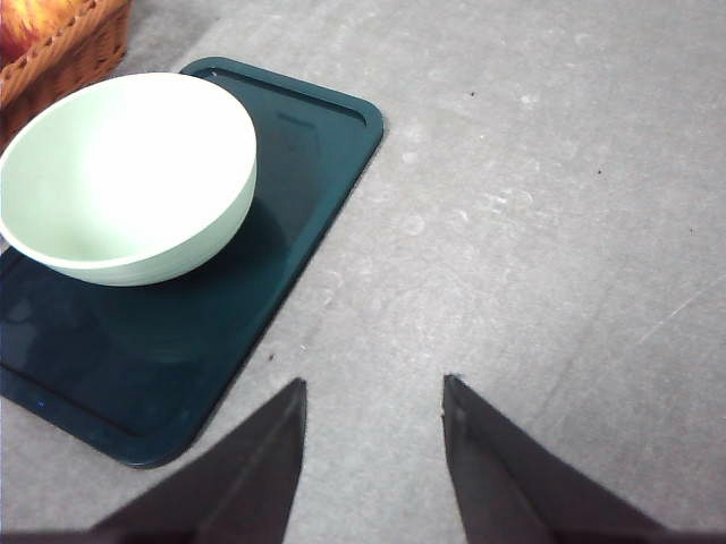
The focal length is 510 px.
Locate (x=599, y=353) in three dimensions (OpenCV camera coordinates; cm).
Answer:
(12.0, 4.4, 27.3)

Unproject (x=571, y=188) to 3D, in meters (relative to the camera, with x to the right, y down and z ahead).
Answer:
(0.127, -0.053, 0.330)

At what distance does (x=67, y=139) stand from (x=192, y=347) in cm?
13.7

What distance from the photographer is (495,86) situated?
38.1 cm

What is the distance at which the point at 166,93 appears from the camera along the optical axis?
0.977 ft

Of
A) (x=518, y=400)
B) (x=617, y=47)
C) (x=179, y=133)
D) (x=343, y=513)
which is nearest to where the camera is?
(x=343, y=513)

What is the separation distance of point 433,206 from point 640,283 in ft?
0.417

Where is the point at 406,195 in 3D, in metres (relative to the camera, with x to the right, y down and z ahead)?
(0.022, -0.048, 0.330)

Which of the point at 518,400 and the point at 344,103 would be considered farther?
the point at 344,103

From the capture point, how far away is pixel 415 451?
0.818ft

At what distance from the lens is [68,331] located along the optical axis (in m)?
0.281

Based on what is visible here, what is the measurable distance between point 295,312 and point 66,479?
0.442ft

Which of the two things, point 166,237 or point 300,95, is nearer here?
point 166,237

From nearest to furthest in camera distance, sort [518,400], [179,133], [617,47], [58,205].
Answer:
[518,400] < [58,205] < [179,133] < [617,47]

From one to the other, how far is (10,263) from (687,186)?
418mm

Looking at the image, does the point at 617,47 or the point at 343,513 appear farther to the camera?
the point at 617,47

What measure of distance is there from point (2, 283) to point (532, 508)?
1.076 ft

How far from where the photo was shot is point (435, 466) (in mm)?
246

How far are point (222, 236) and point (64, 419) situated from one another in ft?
0.386

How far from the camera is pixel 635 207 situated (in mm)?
321

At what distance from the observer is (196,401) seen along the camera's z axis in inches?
10.05

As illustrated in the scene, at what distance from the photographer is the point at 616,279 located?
11.64 inches

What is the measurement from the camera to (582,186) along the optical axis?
331 mm
